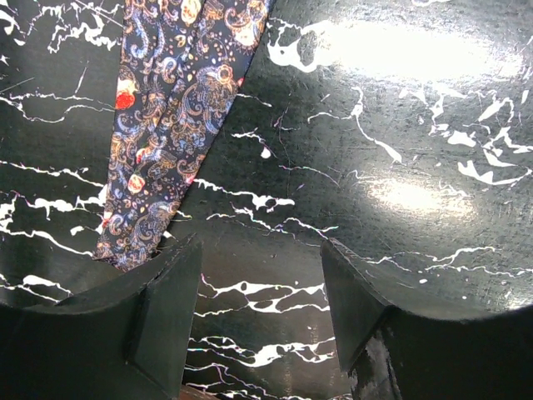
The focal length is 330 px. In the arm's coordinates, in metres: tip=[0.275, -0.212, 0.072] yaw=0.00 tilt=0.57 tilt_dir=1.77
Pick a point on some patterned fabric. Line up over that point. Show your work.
Patterned fabric: pixel (187, 53)
Spot straight below the gripper: (276, 204)
Gap right in the picture ≈ -0.052 m
Gap up in the picture ≈ 0.088 m
Picture right, in the arm's axes = (cos(yaw), sin(yaw)) = (cos(0.00), sin(0.00)) = (1.000, 0.000)
Picture up, in the arm's axes = (-sin(yaw), cos(yaw)) = (0.000, 1.000)
Move = gap right × picture right + gap up × picture up = -0.052 × (1.000, 0.000) + 0.088 × (0.000, 1.000) = (-0.052, 0.088) m
Target = tip + move = (0.275, -0.212) + (-0.052, 0.088) = (0.223, -0.124) m
Distance to move = √((-0.052)² + 0.088²) = 0.102 m
Lined up before moving (within 0.02 m)? 0.102 ≥ 0.02, so no
